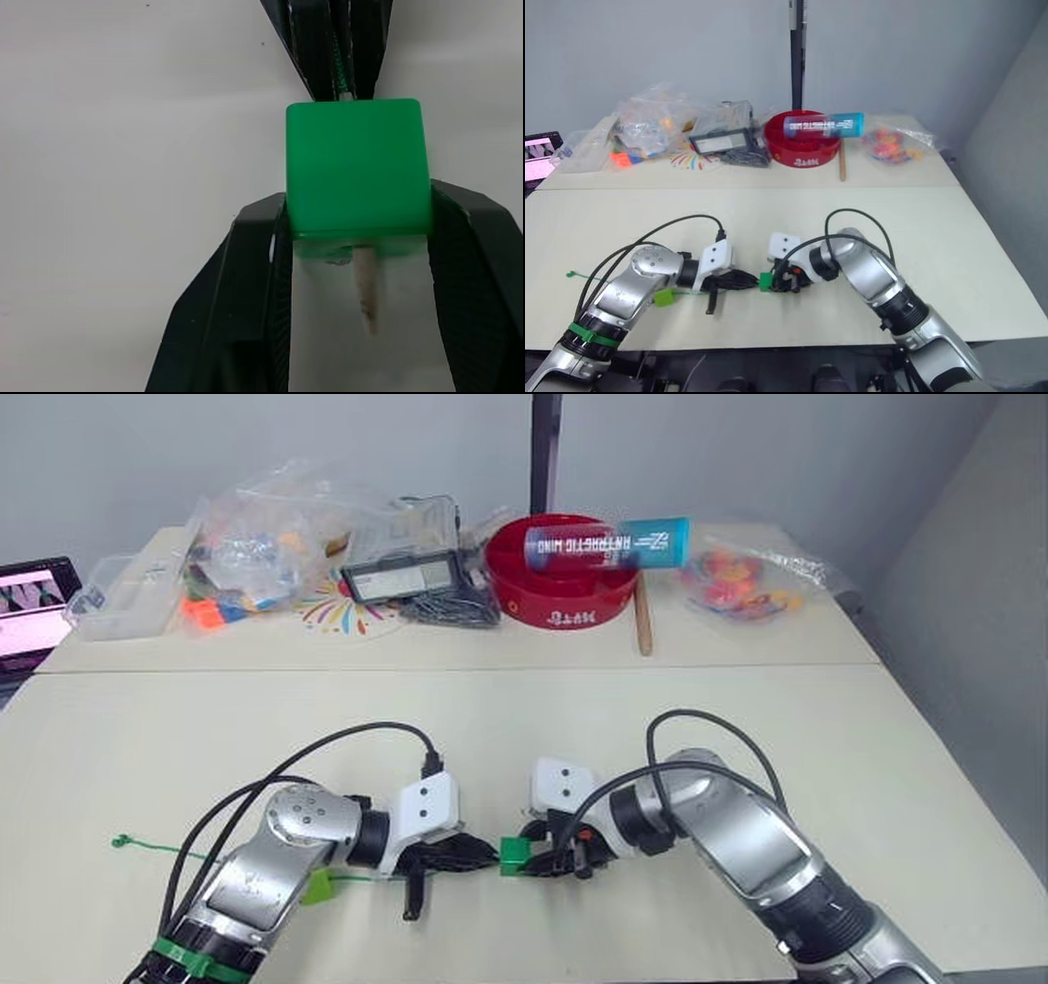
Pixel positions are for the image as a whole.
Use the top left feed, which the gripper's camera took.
Edge to edge, the dark green plastic cube at (357,167) spans 1.0 inches.
